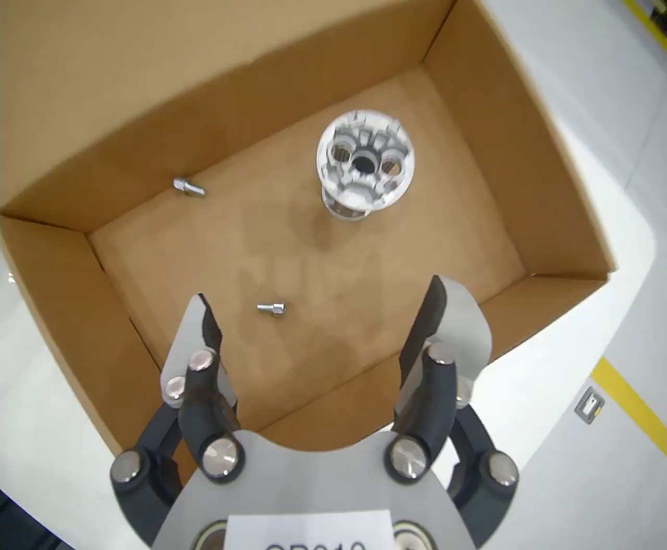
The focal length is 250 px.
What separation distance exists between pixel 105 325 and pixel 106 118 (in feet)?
0.411

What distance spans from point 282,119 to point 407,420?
196 mm

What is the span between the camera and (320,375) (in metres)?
0.195

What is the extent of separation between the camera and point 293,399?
7.64 inches

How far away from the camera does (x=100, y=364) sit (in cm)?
14.3

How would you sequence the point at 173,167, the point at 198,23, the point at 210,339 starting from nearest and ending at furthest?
the point at 210,339, the point at 198,23, the point at 173,167

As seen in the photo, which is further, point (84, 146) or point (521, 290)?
point (521, 290)

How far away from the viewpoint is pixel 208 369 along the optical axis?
0.259 feet

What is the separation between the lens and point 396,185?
14.0 cm

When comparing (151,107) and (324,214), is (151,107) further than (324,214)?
No

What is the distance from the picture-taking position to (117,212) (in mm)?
180

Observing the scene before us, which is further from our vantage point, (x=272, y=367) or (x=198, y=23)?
(x=272, y=367)

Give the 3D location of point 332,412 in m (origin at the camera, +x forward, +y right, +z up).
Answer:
(0.173, 0.005, -0.098)

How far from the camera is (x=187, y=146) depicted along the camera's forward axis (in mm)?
159

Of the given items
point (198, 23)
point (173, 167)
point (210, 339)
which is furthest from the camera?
point (173, 167)

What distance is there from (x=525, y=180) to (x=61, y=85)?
289 mm

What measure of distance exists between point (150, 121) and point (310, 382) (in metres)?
0.198

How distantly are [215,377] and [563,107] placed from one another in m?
0.359

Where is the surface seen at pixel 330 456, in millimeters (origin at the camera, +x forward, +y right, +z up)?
(54, 1, -41)

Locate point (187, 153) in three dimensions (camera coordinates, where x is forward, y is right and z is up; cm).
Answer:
(16.5, -9.2, 7.9)

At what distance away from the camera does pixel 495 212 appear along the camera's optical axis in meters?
0.198

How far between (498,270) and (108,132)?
0.907 feet

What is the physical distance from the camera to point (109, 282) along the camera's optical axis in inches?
7.16
